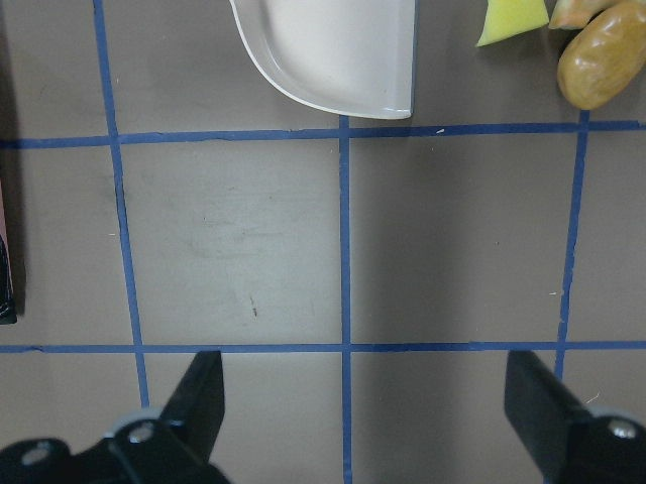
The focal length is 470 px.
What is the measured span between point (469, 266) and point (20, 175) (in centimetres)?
48.9

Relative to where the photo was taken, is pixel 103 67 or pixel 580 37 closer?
pixel 580 37

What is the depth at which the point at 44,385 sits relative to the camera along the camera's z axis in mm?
560

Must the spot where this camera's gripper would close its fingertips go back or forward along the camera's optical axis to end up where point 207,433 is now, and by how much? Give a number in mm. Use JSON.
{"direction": "back", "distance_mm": 34}

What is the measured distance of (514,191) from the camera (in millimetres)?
487

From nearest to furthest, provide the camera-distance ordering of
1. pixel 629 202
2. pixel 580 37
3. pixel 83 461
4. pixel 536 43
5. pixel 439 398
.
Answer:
pixel 83 461 < pixel 580 37 < pixel 536 43 < pixel 629 202 < pixel 439 398

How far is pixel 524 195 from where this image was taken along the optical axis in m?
0.487

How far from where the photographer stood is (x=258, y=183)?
0.494m

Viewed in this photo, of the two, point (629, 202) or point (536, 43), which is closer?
point (536, 43)

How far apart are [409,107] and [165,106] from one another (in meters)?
0.246

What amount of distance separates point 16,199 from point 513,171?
525 mm

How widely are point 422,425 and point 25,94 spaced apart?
56.2 centimetres

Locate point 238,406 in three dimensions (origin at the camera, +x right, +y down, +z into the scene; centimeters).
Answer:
(-10.9, 19.7, 55.7)

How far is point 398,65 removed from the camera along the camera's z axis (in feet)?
1.504

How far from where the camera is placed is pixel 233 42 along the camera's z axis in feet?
1.518

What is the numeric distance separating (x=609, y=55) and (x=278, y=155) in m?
0.312

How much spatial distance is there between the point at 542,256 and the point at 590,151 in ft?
0.381

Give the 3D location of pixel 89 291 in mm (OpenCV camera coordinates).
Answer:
(-272, 58, 529)

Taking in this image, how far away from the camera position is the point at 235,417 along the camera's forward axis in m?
0.561

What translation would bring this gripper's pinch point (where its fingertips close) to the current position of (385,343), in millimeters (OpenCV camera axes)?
(49, 77, 372)

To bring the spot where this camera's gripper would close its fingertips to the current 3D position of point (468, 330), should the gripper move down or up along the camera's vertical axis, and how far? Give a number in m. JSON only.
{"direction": "down", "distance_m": 0.061}

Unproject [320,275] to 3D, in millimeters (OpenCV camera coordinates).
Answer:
(-12, 38, 515)

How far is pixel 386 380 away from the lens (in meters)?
0.543

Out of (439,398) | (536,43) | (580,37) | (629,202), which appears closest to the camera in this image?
(580,37)

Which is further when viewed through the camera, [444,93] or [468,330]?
[468,330]

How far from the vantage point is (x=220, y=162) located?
0.491 metres

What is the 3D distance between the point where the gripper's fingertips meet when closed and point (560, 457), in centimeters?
6.9
